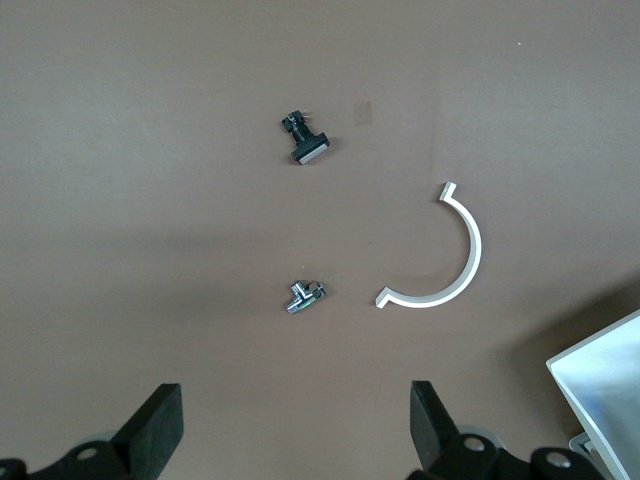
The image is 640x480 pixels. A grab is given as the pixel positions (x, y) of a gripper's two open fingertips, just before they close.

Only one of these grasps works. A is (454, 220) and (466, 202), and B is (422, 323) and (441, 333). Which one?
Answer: A

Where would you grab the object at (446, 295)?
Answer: [[455, 269], [478, 282]]

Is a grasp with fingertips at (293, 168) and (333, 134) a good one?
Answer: Yes

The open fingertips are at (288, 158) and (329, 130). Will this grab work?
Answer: Yes

